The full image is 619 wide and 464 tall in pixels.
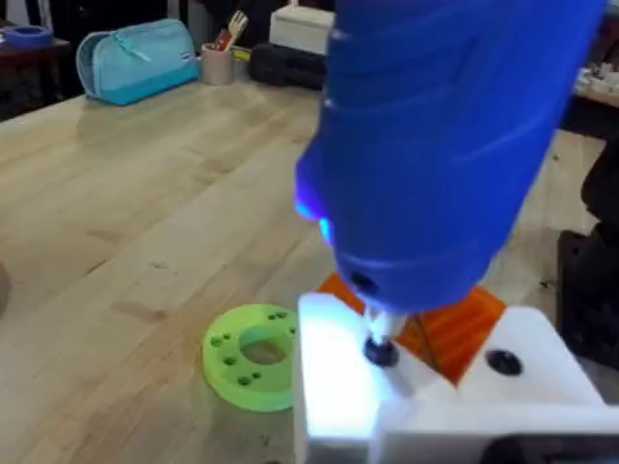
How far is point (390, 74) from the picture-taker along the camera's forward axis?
9.8cm

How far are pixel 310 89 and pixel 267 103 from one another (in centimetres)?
12.5

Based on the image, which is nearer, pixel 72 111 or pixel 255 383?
pixel 255 383

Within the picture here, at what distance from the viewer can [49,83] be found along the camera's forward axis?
2130 mm

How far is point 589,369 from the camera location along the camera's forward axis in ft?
1.287

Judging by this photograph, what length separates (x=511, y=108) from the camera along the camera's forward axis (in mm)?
98

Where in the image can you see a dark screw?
(381, 351)

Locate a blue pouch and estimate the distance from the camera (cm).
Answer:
(133, 61), 72.2 cm

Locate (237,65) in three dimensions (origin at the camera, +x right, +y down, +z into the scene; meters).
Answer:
(-0.148, -0.343, 0.960)

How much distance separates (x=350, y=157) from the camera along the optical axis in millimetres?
110

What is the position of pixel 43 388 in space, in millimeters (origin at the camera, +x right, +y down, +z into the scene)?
(-180, 106, 304)

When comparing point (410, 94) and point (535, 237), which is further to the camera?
point (535, 237)

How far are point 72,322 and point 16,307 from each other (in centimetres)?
5.0

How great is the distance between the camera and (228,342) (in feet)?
1.106

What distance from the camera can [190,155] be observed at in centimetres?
60.9

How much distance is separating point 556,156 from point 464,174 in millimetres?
755

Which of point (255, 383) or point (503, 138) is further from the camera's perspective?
point (255, 383)

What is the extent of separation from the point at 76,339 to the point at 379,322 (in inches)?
11.61

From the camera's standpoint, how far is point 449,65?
9.4cm
